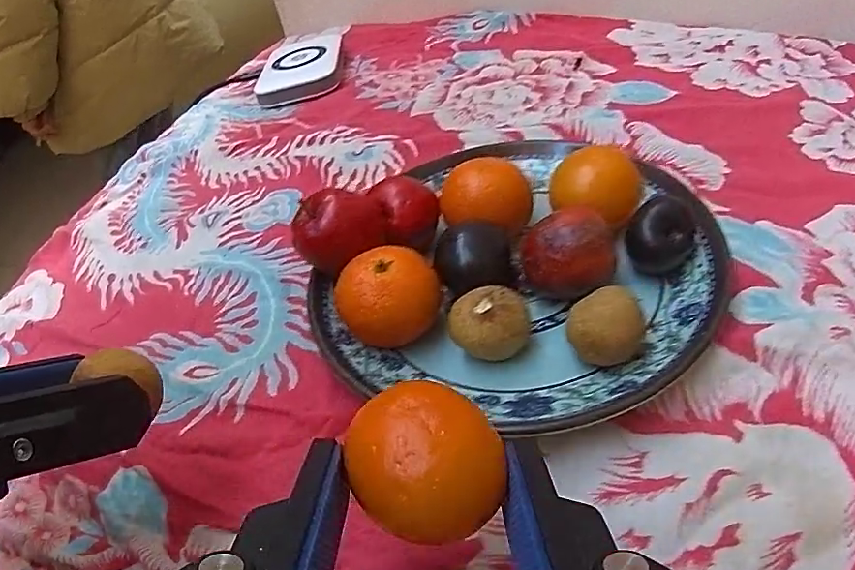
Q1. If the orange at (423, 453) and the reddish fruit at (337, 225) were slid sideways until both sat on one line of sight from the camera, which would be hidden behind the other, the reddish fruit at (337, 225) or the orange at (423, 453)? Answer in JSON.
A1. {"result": "the reddish fruit"}

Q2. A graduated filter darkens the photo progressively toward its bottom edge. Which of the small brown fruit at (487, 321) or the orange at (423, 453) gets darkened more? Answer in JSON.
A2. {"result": "the orange"}

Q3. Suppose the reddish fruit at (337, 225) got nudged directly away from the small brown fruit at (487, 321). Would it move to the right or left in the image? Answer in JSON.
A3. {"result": "left"}

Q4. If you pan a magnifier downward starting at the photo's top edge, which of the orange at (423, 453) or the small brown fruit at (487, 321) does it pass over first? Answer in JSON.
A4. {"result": "the small brown fruit"}

